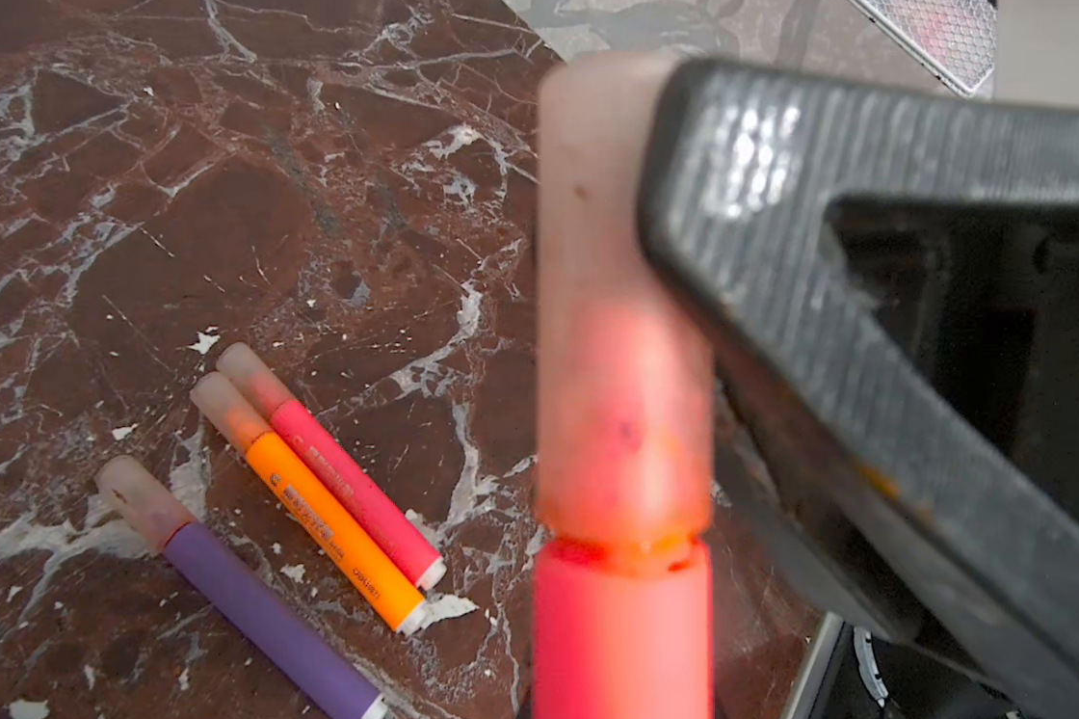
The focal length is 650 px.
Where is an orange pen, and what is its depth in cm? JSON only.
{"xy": [220, 402], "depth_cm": 27.5}
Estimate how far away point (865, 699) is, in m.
0.333
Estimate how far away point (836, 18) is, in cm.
54.9
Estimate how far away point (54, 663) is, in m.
0.214
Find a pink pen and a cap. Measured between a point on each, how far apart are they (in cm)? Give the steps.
Pink pen: at (381, 519), depth ≈ 27.6 cm
Cap: at (137, 494), depth ≈ 24.1 cm
Difference in the image plane ≈ 7.9 cm
Depth difference = 27.6 − 24.1 = 3.5 cm
Distance = √(difference in the image plane² + depth difference²) = √(7.9² + 3.5²) = 8.6 cm
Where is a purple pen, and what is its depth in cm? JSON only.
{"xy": [349, 699], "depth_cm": 23.4}
